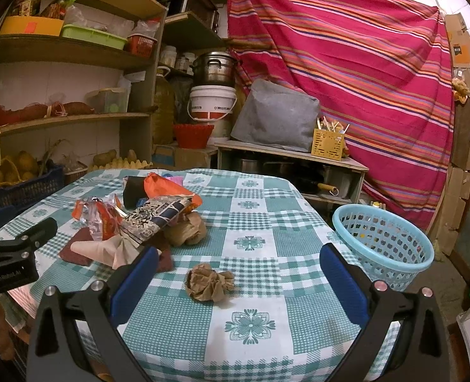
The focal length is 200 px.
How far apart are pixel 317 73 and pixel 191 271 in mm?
1281

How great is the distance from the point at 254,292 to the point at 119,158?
3.525 ft

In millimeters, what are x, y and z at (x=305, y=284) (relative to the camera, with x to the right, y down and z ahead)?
(88, 118, 214)

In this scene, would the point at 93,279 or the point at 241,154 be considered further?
the point at 241,154

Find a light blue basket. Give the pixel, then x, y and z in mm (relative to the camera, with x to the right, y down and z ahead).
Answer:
(386, 249), at (394, 154, 378)

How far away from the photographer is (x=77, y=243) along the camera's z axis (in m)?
0.168

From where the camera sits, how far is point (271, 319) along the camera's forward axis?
0.166 metres

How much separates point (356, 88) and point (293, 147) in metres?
0.644

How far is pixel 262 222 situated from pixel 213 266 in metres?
0.157

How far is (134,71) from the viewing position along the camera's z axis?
32.78 inches

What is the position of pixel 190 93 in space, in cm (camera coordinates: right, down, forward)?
(-28.8, -61.9, 112.3)

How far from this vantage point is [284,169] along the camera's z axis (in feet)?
3.965

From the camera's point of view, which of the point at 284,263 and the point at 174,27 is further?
the point at 174,27

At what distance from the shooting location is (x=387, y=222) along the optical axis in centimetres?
38.3

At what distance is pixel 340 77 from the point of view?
0.959 metres

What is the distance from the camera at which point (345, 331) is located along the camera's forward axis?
0.139 m

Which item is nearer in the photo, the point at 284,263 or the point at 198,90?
the point at 284,263

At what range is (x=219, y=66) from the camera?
1001mm
